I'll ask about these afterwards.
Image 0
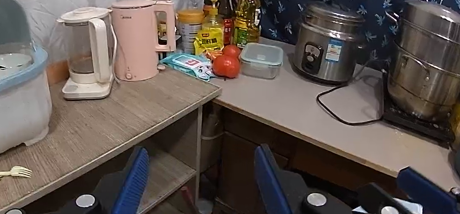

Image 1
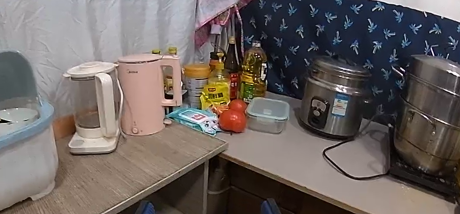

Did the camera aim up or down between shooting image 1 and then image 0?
Down.
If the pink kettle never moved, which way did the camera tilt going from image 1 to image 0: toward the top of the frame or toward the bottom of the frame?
Toward the bottom of the frame.
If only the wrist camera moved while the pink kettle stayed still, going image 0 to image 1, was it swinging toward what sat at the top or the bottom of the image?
The top.
